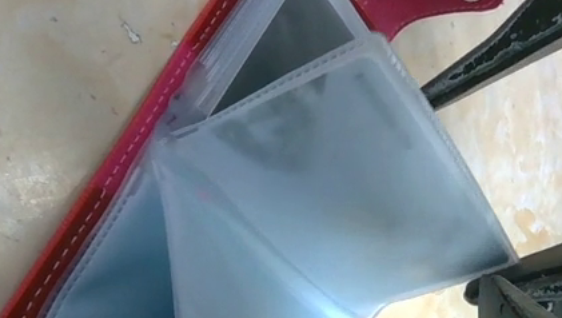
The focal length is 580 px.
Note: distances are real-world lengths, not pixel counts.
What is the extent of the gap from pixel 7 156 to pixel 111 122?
0.024m

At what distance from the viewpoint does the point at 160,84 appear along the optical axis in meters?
0.145

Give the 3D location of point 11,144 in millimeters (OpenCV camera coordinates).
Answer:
(-52, -2, 123)

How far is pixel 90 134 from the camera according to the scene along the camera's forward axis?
13.4cm

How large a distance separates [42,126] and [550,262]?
130mm

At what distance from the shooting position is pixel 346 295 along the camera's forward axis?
169 millimetres

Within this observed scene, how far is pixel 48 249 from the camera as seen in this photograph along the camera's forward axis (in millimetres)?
125

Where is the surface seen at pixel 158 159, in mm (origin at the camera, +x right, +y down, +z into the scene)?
(-27, 1, 137)

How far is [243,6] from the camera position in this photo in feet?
0.519

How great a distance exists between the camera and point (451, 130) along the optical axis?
25.1 centimetres

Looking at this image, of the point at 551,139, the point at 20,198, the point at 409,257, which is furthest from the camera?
the point at 551,139

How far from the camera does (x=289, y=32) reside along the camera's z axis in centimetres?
15.7

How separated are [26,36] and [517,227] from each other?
253mm

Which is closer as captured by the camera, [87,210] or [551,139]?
[87,210]

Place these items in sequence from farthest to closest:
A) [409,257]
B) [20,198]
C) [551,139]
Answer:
[551,139] > [409,257] > [20,198]

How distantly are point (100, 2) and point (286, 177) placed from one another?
56 mm

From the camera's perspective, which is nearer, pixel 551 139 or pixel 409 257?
pixel 409 257

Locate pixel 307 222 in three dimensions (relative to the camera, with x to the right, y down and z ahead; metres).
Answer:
(0.007, 0.017, 0.149)

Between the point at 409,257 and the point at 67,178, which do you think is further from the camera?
the point at 409,257

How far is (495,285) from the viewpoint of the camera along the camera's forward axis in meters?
0.128

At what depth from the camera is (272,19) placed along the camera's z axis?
154 millimetres

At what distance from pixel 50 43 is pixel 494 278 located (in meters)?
0.112

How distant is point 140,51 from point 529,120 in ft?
0.794
